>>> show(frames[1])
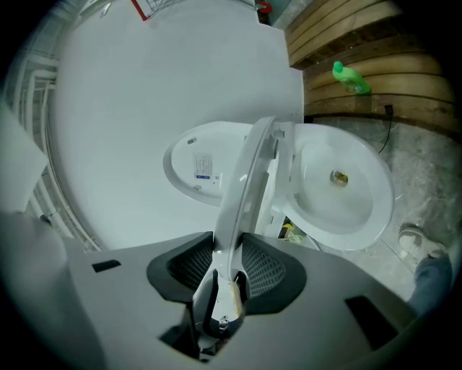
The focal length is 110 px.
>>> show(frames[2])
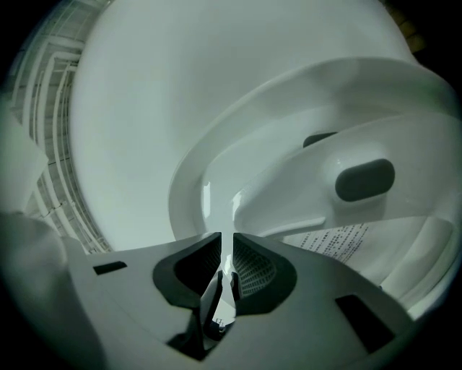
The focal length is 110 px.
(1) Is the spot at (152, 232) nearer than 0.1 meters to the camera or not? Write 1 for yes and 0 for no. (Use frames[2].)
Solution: 0
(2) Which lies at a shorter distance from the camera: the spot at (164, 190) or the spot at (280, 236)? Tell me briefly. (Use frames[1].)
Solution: Should be the spot at (164, 190).
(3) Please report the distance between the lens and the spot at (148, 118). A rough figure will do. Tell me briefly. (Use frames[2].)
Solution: About 0.13 meters from the camera.
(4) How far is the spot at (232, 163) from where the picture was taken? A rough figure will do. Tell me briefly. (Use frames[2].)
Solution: 0.12 meters or so.
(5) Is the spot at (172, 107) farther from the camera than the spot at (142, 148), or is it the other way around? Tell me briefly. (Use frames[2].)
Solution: The spot at (142, 148).
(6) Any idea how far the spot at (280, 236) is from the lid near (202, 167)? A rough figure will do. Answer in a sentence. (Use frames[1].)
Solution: That's roughly 1.09 meters.
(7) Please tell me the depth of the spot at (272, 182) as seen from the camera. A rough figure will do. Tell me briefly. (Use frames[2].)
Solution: 0.12 meters.
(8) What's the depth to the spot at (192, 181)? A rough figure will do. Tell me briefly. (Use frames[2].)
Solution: About 0.15 meters.
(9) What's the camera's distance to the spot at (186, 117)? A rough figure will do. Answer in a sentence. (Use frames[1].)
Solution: It's 0.53 meters away.
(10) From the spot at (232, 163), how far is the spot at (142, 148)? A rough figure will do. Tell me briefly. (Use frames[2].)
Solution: approx 0.16 meters
